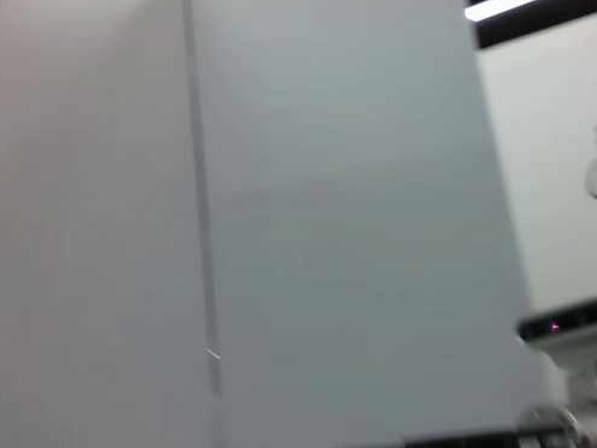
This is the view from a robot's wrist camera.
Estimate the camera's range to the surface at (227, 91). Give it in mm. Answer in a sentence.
From the viewpoint of this photo, the surface at (227, 91) is 1101 mm away.
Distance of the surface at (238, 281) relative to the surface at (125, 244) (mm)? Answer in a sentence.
The vector from the surface at (125, 244) to the surface at (238, 281) has a length of 199 mm.
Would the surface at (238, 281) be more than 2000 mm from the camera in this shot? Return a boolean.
false
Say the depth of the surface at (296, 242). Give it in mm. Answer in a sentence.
The surface at (296, 242) sits 1003 mm from the camera.
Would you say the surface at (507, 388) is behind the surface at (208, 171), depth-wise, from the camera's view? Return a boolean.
false
